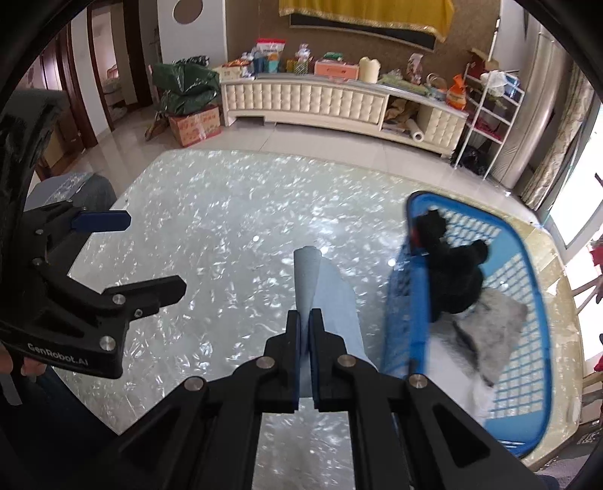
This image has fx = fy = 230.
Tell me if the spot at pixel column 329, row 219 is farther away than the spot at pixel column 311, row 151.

no

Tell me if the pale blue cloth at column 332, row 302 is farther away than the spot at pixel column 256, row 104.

no

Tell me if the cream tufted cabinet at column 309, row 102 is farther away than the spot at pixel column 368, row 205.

yes

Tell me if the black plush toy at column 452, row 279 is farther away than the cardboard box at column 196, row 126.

no

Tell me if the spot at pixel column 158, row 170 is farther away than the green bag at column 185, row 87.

no

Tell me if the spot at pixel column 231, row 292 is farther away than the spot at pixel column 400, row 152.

no

